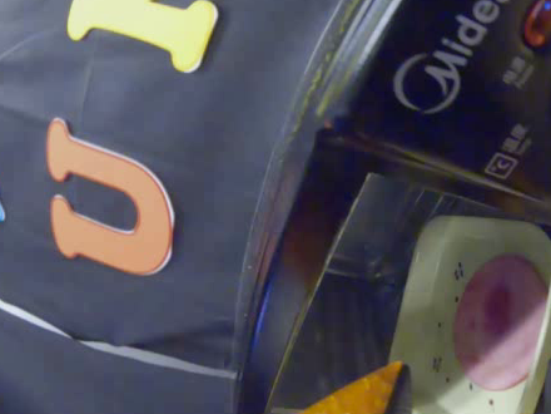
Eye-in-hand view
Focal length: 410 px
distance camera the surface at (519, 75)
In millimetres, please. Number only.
59
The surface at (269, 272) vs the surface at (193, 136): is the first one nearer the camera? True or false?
True
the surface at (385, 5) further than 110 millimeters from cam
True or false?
False
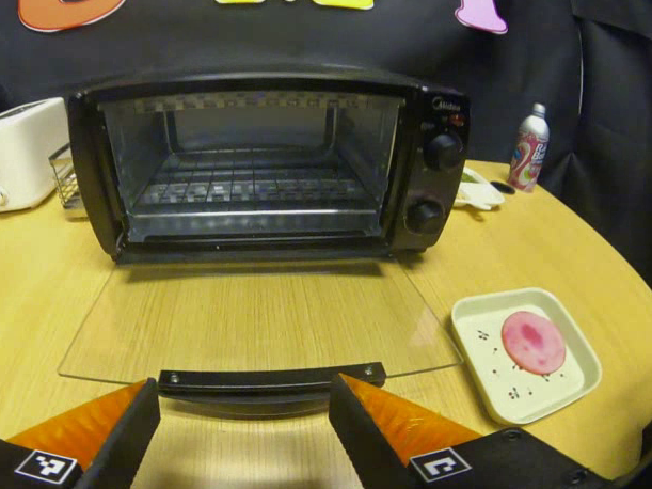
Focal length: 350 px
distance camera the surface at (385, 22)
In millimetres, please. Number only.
574
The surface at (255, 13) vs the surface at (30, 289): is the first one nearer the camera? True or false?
False
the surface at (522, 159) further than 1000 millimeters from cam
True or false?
False
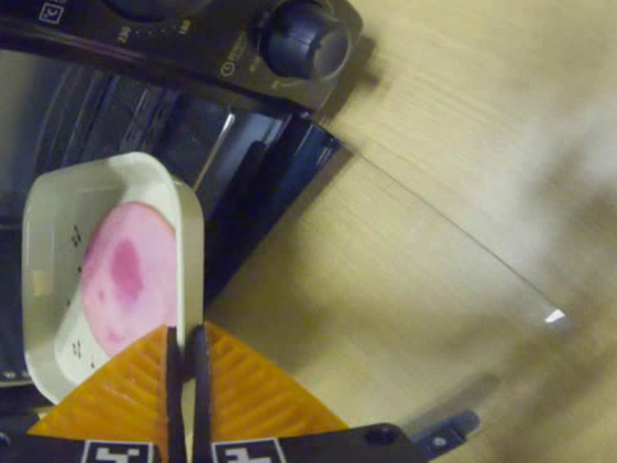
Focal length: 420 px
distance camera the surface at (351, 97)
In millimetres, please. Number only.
214
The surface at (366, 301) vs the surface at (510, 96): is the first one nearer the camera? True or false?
False
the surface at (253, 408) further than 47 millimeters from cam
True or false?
True
